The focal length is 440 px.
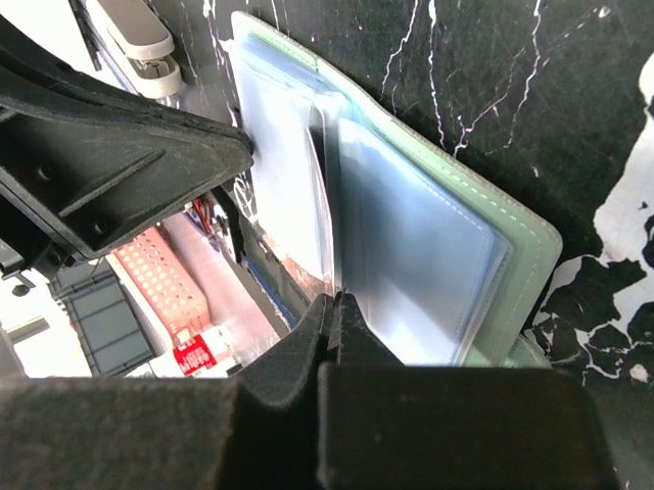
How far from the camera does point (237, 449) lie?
43 mm

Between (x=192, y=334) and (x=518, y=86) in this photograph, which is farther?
(x=192, y=334)

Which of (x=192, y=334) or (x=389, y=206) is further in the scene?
(x=192, y=334)

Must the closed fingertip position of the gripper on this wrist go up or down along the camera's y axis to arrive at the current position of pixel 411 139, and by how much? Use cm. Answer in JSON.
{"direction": "up", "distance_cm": 4.8}

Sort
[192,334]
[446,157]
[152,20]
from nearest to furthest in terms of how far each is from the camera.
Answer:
[446,157]
[152,20]
[192,334]

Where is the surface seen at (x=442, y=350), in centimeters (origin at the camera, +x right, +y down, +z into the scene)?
(4.0, 3.7, 15.1)

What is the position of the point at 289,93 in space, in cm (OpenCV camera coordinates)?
(-1.2, -5.2, 15.3)

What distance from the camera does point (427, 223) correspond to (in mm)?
128

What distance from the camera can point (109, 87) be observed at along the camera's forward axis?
0.19m

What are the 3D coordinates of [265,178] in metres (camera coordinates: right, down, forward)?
(-0.028, -0.030, 0.204)

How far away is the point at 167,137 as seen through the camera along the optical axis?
0.597 ft

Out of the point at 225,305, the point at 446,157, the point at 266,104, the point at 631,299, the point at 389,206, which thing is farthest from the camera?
the point at 225,305

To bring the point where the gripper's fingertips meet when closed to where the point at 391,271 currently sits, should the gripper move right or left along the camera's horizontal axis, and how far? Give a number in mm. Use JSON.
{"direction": "right", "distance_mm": 21}

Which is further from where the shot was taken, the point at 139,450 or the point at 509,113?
the point at 509,113

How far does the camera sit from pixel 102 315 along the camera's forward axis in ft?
8.20

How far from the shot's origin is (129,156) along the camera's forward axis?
0.18 meters

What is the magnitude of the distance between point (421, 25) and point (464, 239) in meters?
0.06

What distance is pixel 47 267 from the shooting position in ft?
0.61

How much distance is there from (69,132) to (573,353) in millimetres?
189

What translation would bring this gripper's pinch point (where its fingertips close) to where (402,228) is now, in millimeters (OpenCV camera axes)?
(21, -24, -10)

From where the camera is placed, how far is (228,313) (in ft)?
2.05

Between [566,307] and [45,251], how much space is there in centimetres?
19.3

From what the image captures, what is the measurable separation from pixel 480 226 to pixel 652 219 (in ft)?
0.12

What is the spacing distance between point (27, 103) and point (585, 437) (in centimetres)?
19.1

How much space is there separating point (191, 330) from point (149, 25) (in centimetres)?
60.9

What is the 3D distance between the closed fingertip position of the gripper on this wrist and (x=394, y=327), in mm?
37

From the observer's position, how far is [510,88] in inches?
3.66
